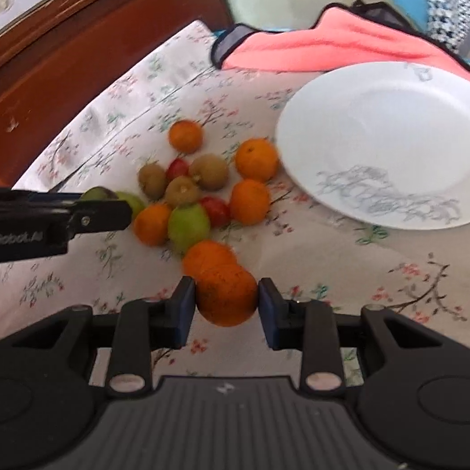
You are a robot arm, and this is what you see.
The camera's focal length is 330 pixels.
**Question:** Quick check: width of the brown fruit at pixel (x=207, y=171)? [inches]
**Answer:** That'd be about 1.2 inches.

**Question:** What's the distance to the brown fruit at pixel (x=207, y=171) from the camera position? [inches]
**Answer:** About 9.9 inches from the camera.

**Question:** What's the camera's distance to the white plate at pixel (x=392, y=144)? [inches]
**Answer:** 9.1 inches.

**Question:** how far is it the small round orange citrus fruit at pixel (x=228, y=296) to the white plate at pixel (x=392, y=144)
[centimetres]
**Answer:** Roughly 18.6 centimetres.

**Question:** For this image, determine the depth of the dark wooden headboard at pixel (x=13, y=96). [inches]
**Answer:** Roughly 12.3 inches from the viewpoint.

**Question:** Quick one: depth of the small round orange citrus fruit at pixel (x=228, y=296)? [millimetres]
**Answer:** It's about 127 millimetres away.

